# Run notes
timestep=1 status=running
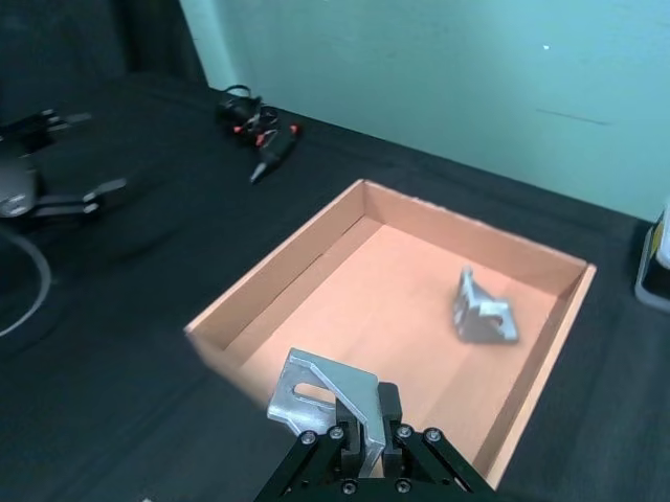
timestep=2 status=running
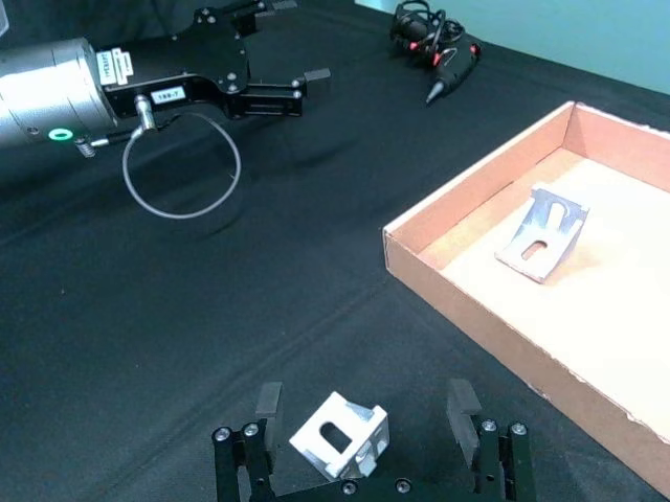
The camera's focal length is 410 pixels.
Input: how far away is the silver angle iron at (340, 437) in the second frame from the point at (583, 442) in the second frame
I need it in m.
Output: 0.120 meters.
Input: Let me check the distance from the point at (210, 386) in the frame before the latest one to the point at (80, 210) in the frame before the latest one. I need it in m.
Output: 0.153 meters.
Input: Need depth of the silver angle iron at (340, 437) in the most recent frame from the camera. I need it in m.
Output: 0.215 meters.
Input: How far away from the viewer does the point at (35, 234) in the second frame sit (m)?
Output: 0.365 meters.
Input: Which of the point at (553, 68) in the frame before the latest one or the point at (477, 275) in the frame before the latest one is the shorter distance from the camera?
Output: The point at (477, 275) in the frame before the latest one.
